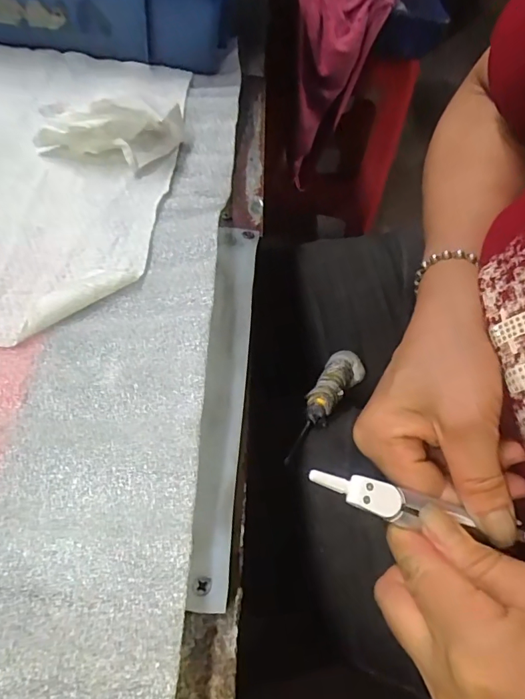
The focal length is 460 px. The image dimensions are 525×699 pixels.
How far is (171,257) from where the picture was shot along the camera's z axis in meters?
0.237

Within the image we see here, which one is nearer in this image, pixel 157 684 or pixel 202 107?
pixel 157 684

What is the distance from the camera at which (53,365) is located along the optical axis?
20.4 cm

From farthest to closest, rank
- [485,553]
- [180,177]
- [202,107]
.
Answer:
[202,107], [180,177], [485,553]

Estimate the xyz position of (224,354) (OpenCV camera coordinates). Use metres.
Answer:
(-0.019, 0.002, 0.227)

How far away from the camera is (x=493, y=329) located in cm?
21.8

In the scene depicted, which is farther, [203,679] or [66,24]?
[66,24]

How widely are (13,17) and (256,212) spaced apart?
0.262m

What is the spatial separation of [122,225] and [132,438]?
5.25 inches

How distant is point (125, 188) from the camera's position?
28.5 centimetres

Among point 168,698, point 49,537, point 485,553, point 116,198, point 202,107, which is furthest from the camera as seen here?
point 202,107

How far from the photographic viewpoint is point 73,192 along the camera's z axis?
0.913 ft

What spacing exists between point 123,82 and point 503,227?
0.308 metres

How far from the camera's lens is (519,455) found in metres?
0.220

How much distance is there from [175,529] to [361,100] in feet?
3.128

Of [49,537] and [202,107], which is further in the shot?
[202,107]

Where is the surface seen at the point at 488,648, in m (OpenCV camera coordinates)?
(0.075, 0.099, 0.151)

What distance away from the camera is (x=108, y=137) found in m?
0.288

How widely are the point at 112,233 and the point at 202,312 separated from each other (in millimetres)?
88

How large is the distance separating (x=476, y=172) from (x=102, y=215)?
231mm

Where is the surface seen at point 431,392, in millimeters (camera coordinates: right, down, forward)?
(79, 20, 212)

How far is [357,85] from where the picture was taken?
33.76 inches

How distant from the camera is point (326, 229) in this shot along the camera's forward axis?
1.176 metres
